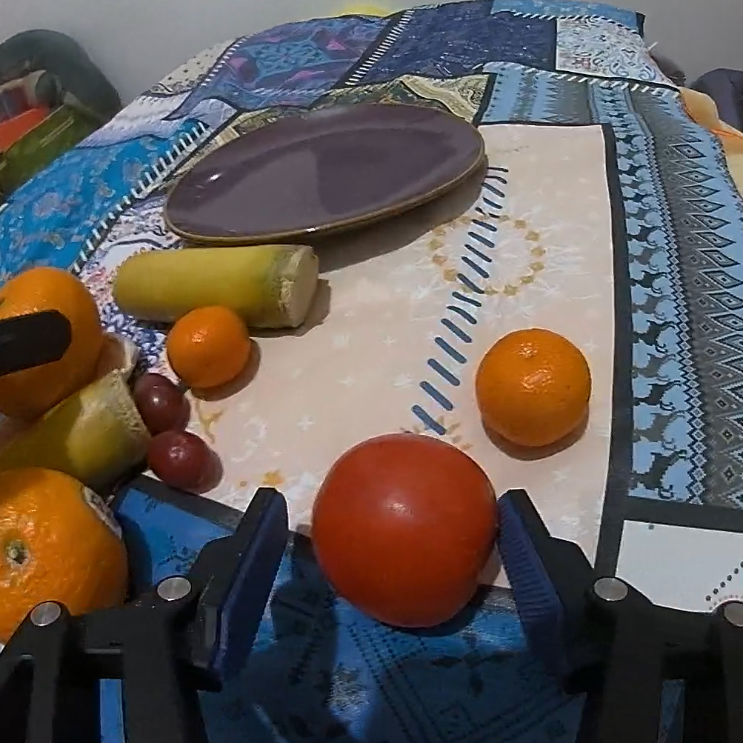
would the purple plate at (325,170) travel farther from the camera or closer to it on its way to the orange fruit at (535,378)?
closer
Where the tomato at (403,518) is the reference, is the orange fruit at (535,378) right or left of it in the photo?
right
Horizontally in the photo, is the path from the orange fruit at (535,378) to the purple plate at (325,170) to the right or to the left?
left
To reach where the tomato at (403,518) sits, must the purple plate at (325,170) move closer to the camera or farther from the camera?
closer
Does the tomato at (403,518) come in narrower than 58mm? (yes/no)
yes
